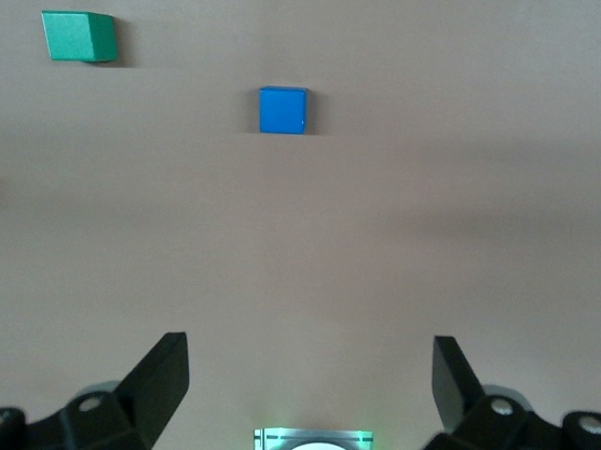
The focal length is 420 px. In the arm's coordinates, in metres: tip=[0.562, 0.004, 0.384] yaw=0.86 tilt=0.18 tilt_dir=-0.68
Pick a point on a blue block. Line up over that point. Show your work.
Blue block: at (283, 104)
Where the gripper would land: (329, 152)
Error right in the picture ≈ -0.050 m
Error up in the picture ≈ 0.065 m
Picture right, in the arm's axes = (cos(yaw), sin(yaw)) = (cos(0.86), sin(0.86)) = (0.652, 0.758)
Picture up, in the arm's axes = (-sin(yaw), cos(yaw)) = (-0.758, 0.652)
Move = error right × picture right + error up × picture up = -0.050 × (0.652, 0.758) + 0.065 × (-0.758, 0.652) = (-0.082, 0.004) m
Target = tip + move = (0.562, 0.004) + (-0.082, 0.004) = (0.480, 0.008) m
Distance to move = √((-0.082)² + 0.004²) = 0.082 m
Lined up already (within 0.02 m)? 0.082 ≥ 0.02, so no
